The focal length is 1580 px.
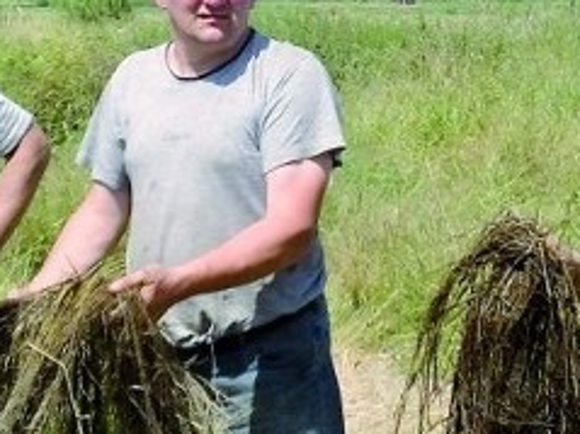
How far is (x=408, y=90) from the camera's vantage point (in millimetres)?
13052

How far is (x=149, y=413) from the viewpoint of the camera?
340 centimetres

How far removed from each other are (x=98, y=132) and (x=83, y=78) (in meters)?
10.7

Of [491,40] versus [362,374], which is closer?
[362,374]

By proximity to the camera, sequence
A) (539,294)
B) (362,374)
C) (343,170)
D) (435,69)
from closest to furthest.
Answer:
1. (539,294)
2. (362,374)
3. (343,170)
4. (435,69)

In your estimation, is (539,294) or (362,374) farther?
(362,374)

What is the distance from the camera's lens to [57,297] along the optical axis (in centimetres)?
336

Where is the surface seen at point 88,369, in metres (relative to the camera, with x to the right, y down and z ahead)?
(-0.42, 0.32, 3.33)

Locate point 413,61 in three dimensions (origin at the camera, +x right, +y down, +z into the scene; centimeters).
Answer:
(113, -142, 1450)

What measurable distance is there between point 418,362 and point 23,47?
1188 centimetres

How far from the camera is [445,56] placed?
14234 mm

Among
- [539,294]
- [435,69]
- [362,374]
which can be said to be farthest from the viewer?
[435,69]

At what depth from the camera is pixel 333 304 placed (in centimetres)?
872

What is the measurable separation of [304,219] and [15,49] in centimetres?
1216

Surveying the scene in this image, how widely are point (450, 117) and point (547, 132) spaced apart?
1.14 meters

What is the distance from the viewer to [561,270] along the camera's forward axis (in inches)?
130

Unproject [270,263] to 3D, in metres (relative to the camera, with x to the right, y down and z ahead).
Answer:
(-0.04, 0.10, 3.45)

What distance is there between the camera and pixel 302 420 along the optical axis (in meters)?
3.70

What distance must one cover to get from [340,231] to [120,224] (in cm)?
532

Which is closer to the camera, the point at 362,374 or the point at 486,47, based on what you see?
the point at 362,374

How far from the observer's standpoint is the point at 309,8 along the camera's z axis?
65.8ft

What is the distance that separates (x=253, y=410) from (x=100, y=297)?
0.55 meters

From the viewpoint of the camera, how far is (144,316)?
3367mm
